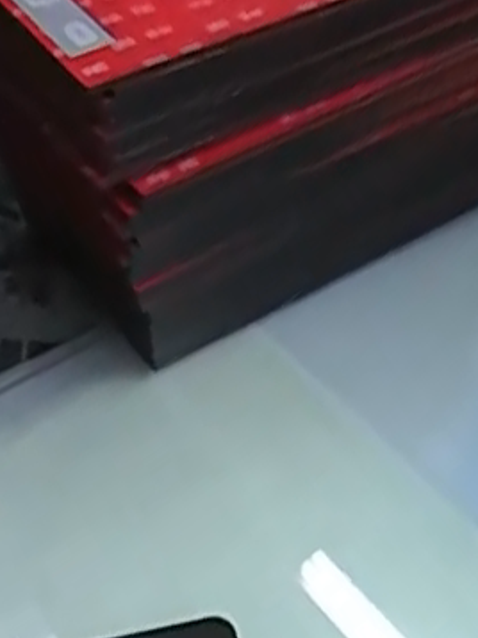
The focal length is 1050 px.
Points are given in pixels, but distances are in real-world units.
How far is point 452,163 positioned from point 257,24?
14.1 cm

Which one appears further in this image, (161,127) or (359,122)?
(359,122)

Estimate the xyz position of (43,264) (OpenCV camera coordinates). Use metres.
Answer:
(-0.081, -0.023, 0.433)

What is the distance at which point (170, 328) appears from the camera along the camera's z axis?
37.7 centimetres

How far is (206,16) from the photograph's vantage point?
1.022 feet

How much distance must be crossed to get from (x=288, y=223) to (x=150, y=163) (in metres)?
0.075

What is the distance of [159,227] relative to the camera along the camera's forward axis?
1.095 feet

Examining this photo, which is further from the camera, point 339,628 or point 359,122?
point 359,122

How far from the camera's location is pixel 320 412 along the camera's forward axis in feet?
1.277

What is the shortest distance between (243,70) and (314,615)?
16.5 centimetres

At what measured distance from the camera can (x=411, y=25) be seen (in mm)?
354

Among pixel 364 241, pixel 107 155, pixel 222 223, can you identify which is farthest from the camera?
pixel 364 241

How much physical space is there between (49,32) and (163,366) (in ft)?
0.447

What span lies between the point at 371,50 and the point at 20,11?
11.7 centimetres

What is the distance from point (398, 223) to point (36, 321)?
0.150m

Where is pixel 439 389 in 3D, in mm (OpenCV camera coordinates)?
(84, 29, 455)

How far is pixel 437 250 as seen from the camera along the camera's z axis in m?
0.458

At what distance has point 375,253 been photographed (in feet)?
1.421

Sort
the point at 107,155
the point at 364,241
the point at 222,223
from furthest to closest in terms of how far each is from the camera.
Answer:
the point at 364,241 → the point at 222,223 → the point at 107,155

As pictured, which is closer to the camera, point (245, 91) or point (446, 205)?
point (245, 91)

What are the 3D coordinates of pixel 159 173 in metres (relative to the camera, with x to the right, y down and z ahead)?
(-0.025, -0.045, 0.325)

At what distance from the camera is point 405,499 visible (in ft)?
1.199

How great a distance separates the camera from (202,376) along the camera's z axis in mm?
387
